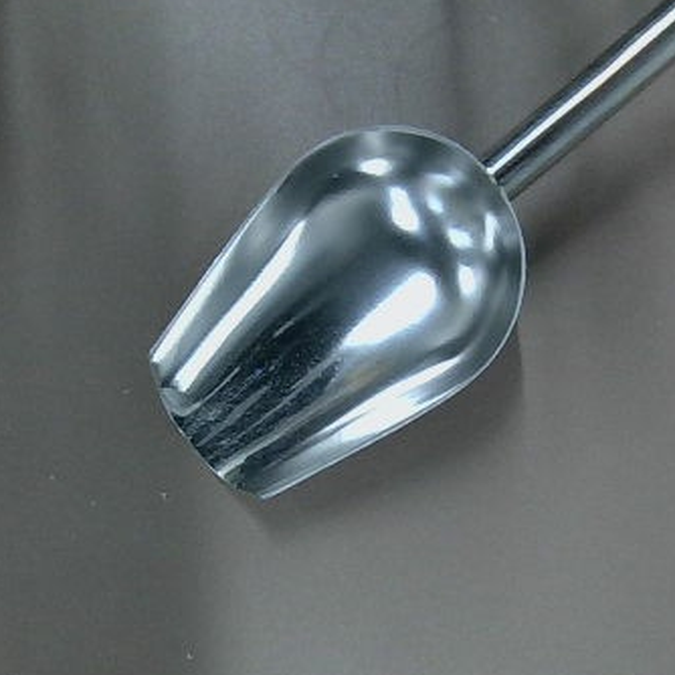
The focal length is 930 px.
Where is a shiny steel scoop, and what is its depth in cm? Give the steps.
Location: (364, 292)
Endpoints: (347, 134), (523, 280)
Size in pixels = sqrt((523 - 347)^2 + (280 - 134)^2) = 229 px
True size: about 7.8 cm
Distance = focal length * true size / size in pixels = 930 * 7.8 / 229 = 31.7 cm
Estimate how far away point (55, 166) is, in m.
0.360
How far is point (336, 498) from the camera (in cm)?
35.9
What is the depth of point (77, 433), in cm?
36.0
